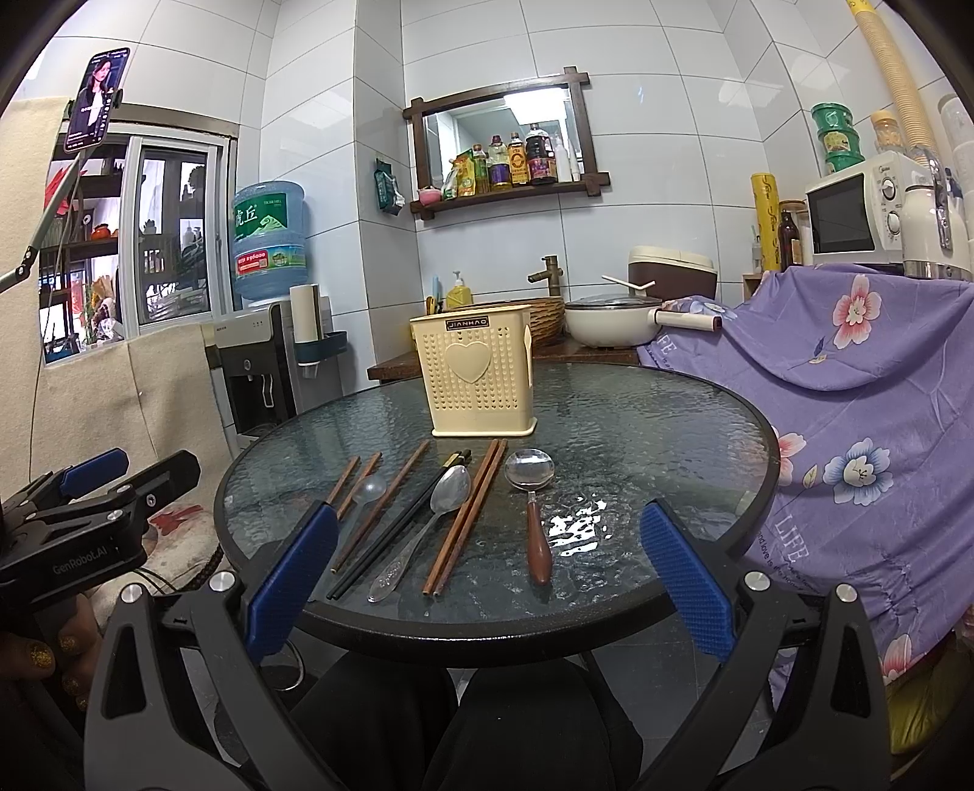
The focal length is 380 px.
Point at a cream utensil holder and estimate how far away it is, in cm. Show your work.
Position in the image: (475, 353)
Opposite edges: (470, 308), (477, 435)
Size in the image = √((477 - 470)² + (435 - 308)²) = 127 px
Real size ≈ 16.1 cm
Depth = focal length × real size / size in the image = 380 × 16.1 / 127 = 48.2 cm
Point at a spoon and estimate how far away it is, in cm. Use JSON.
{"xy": [451, 490], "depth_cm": 31.8}
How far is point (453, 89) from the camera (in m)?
1.22
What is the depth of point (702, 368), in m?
0.78
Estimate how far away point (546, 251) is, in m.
1.34
